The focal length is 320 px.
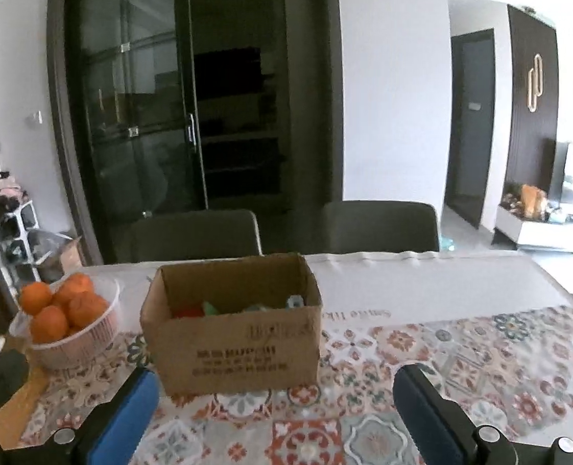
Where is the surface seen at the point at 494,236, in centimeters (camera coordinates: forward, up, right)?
(256.1, 3.8, 199.2)

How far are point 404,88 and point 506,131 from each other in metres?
1.633

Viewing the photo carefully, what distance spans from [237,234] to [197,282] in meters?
0.341

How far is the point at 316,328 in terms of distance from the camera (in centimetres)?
38.0

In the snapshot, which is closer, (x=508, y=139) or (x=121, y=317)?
(x=121, y=317)

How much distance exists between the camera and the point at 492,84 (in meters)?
2.335

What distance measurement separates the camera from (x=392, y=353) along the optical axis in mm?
487

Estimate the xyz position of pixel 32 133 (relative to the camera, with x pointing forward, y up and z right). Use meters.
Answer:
(1.375, 0.676, -1.494)

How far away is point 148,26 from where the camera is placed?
51.65 inches

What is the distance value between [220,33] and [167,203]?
1029 millimetres

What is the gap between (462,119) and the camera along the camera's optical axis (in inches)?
120.99

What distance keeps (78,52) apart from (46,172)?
0.753m

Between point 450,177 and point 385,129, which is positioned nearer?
point 385,129

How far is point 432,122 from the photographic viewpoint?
1.469 meters

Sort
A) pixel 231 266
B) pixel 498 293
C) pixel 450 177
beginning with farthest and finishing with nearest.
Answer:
pixel 450 177 → pixel 498 293 → pixel 231 266

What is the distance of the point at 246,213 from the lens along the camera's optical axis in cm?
82.8

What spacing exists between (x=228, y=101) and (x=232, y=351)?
5.102ft

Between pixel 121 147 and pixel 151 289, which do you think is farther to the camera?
pixel 121 147

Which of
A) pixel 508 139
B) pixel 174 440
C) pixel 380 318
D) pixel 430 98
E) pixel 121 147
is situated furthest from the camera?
pixel 508 139

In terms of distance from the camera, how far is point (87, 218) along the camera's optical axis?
166.7cm

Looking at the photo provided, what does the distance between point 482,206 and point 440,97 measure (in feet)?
6.185

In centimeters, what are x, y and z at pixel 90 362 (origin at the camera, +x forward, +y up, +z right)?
(46.7, -22.9, -36.8)

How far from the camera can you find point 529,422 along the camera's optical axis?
12.18 inches
